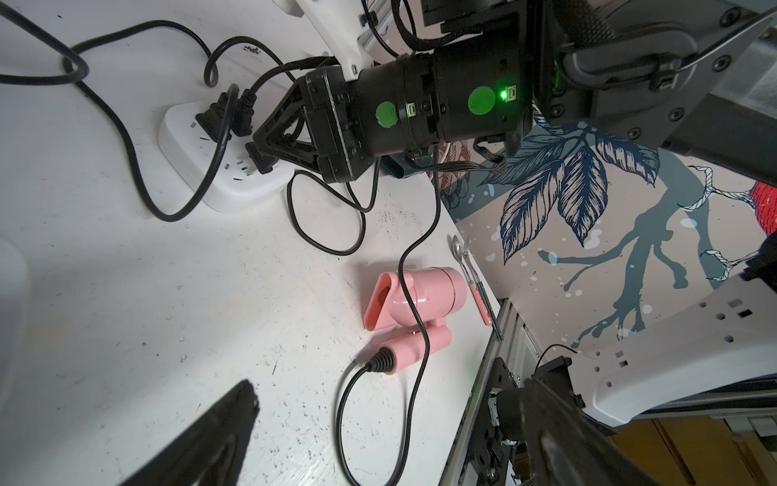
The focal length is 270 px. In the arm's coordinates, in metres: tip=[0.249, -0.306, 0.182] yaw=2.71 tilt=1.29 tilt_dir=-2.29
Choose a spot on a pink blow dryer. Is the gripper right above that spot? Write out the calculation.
Pink blow dryer: at (435, 286)
Going straight down, the gripper lands at: (217, 438)
Gap right in the picture ~ 0.181 m
Gap up in the picture ~ 0.157 m
Picture right, in the arm's axes = (cos(yaw), sin(yaw)) = (cos(2.71), sin(2.71)) = (-0.908, 0.418)
Picture up, in the arm's axes = (-sin(yaw), cos(yaw)) = (-0.418, -0.908)
Move = gap right * picture right + gap up * picture up = 0.181 * (-0.908, 0.418) + 0.157 * (-0.418, -0.908) = (-0.230, -0.067) m
Goal = tip + move = (0.249, -0.306) + (-0.230, -0.067) = (0.019, -0.373) m
Length of the move = sqrt((-0.230)**2 + (-0.067)**2) = 0.240 m
Lined up (within 0.02 m)? 0.240 >= 0.02, so no
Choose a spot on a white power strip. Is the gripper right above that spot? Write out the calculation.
White power strip: at (241, 186)
Going straight down, the gripper lands at: (217, 438)
Gap right in the picture ~ -0.057 m, after correcting for the viewing angle (in raw pixels, the point is right of the landing spot)
Gap up in the picture ~ 0.171 m
Picture right, in the arm's axes = (cos(yaw), sin(yaw)) = (cos(2.71), sin(2.71)) = (-0.908, 0.418)
Picture up, in the arm's axes = (-sin(yaw), cos(yaw)) = (-0.418, -0.908)
Move = gap right * picture right + gap up * picture up = -0.057 * (-0.908, 0.418) + 0.171 * (-0.418, -0.908) = (-0.020, -0.179) m
Goal = tip + move = (0.249, -0.306) + (-0.020, -0.179) = (0.229, -0.485) m
Length of the move = sqrt((-0.020)**2 + (-0.179)**2) = 0.180 m
Lined up (within 0.02 m)? 0.180 >= 0.02, so no
